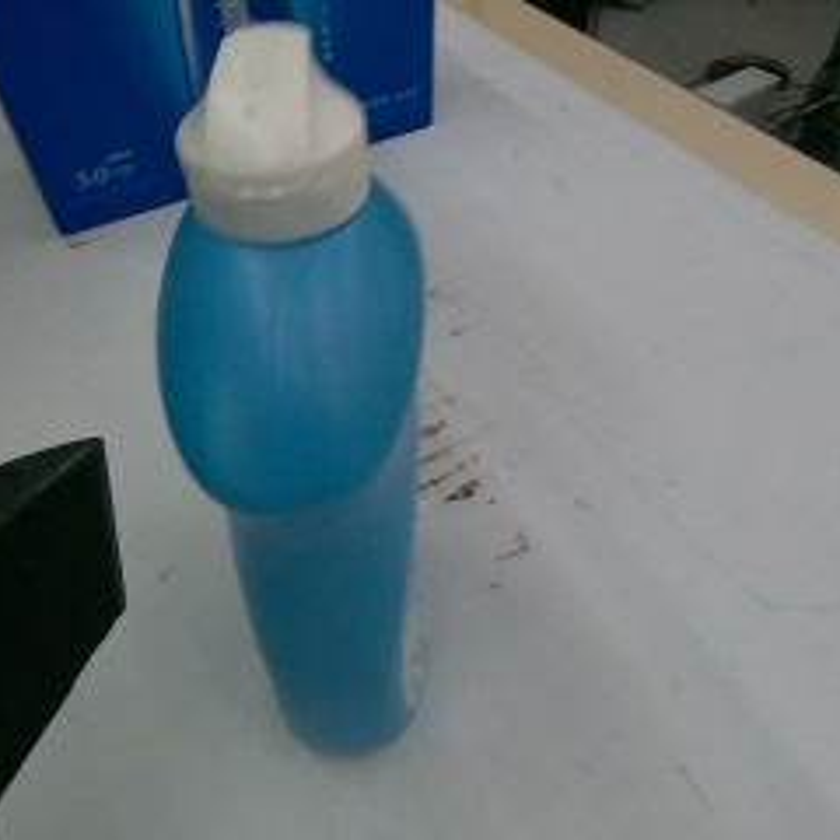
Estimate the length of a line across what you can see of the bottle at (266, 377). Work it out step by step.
True size ≈ 4.6 cm
Opposite edges: (158, 376), (417, 379)
Apparent size = √((417 - 158)² + (379 - 376)²) = 259 px
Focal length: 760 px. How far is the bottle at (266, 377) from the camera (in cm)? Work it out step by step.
Depth = focal length × true size / apparent size = 760 × 4.6 / 259 = 13.5 cm
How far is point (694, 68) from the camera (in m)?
2.018
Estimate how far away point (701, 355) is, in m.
0.353
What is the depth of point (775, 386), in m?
0.339
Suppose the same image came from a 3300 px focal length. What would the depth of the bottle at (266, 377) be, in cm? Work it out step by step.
Depth = focal length × true size / apparent size = 3300 × 4.6 / 259 = 58.6 cm
